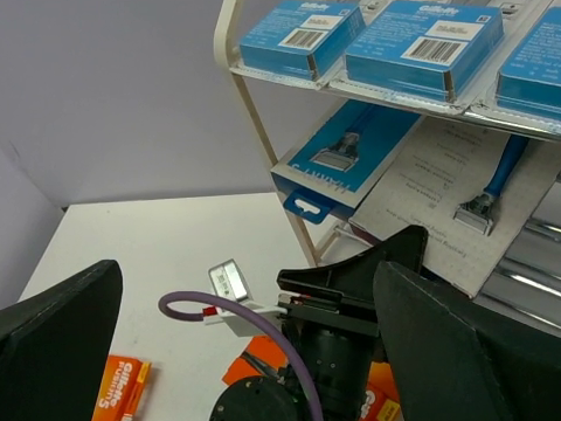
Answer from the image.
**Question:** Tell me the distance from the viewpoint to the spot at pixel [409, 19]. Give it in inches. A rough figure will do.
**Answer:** about 13 inches

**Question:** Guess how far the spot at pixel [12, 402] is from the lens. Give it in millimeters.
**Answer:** about 80 millimeters

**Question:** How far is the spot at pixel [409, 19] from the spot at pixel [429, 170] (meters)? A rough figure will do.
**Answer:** about 0.15 meters

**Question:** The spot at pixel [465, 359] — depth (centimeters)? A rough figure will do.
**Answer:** about 9 centimeters

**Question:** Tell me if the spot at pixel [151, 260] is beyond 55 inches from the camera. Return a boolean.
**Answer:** false

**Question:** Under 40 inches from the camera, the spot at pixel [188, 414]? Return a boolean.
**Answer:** true

